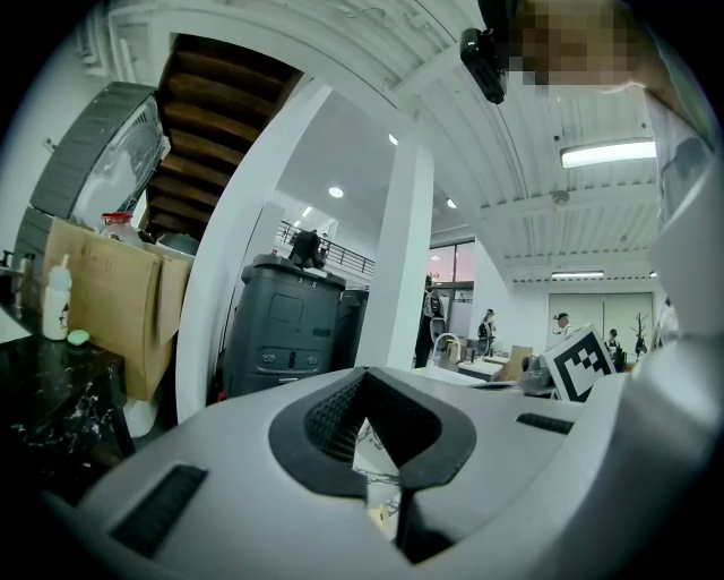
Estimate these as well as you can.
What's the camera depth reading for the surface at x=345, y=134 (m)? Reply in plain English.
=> The camera is 3.52 meters from the surface at x=345, y=134.
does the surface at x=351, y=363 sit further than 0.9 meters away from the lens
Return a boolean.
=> true
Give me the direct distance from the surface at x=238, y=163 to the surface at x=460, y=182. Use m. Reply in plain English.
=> 2.39 meters
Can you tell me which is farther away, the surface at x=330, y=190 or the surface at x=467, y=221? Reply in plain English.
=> The surface at x=330, y=190 is more distant.
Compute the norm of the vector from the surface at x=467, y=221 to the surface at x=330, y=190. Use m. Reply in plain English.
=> approx 5.11 meters
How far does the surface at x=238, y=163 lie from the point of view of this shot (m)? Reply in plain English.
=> Close to 1.22 meters.
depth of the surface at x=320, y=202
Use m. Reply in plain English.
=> Its depth is about 6.01 meters.
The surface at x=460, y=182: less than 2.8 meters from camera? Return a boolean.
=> true
